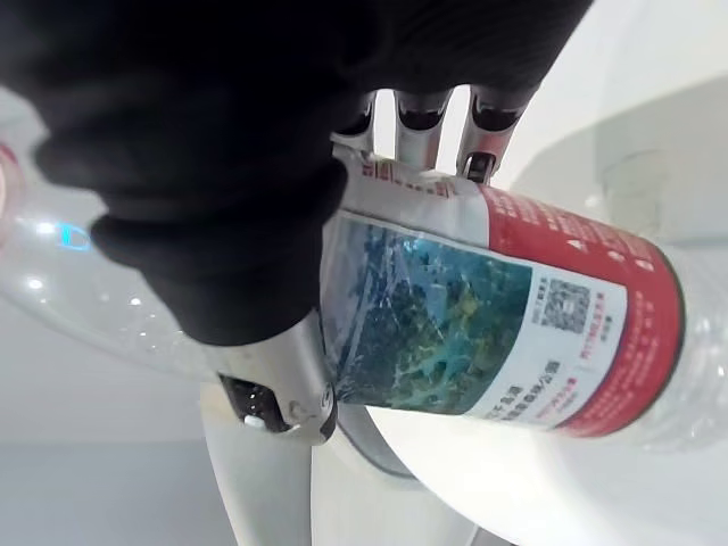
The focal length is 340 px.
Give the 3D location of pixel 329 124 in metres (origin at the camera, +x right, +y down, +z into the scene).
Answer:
(-0.004, -0.026, 0.055)

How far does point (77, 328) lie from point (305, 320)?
0.215ft

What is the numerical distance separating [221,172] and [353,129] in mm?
74

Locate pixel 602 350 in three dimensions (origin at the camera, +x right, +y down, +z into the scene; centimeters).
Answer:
(7.5, 2.0, 10.5)

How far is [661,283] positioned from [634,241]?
0.017 metres

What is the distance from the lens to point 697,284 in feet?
0.385

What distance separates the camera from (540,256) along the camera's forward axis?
10.1cm

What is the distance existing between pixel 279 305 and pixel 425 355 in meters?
0.050

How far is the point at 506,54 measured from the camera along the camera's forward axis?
0.060 meters

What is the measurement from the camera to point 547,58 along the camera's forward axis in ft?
0.219

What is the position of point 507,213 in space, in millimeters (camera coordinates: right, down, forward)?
(46, -22, 105)

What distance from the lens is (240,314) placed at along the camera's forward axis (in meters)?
0.067

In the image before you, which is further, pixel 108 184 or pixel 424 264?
pixel 424 264

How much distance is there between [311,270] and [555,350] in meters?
0.079

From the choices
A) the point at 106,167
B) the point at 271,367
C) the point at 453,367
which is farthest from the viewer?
the point at 453,367

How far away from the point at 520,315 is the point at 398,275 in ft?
0.125

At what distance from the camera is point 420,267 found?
9.2cm

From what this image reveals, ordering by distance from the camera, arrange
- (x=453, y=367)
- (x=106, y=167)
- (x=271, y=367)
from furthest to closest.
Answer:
(x=453, y=367) > (x=271, y=367) > (x=106, y=167)

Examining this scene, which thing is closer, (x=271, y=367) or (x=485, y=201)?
(x=271, y=367)

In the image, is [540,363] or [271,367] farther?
[540,363]

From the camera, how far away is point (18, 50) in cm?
4.0

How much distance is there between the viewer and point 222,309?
0.065m

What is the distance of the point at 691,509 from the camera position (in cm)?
17.4
